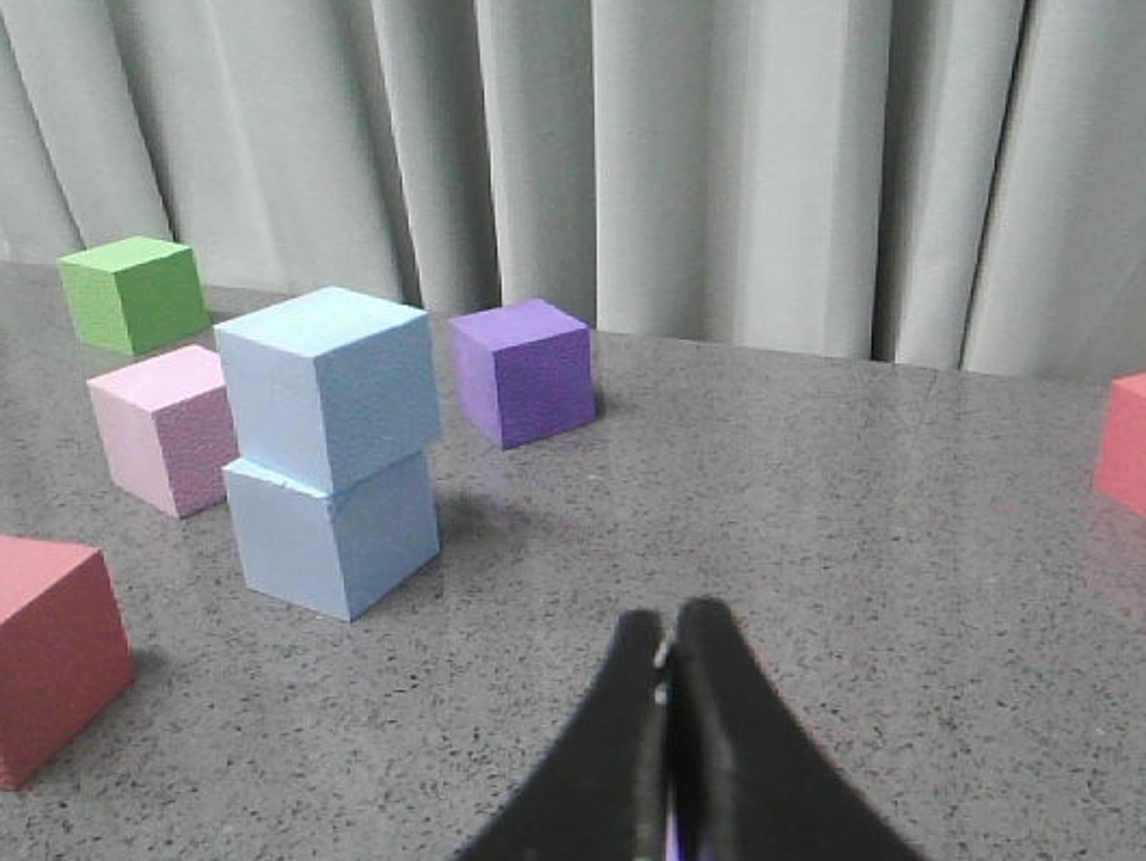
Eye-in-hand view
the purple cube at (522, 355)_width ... 7.9 cm
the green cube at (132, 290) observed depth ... 71.0 cm
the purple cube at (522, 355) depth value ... 57.5 cm
